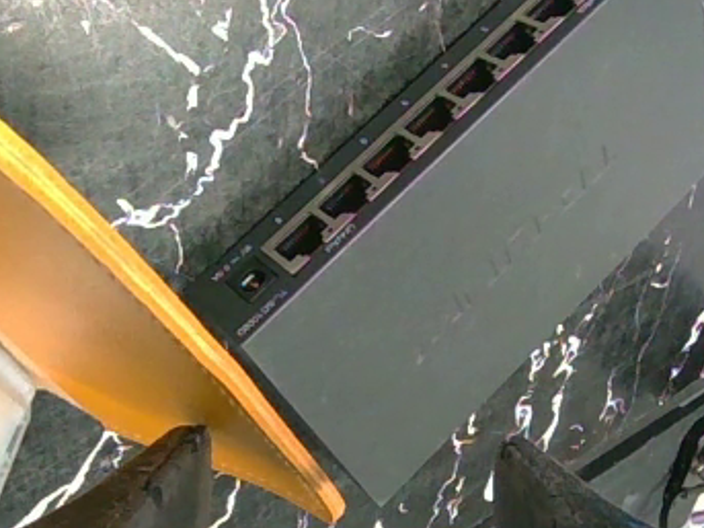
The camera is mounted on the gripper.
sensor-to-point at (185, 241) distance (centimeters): 20.6
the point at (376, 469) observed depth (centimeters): 25.5
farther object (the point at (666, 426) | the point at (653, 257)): point at (666, 426)
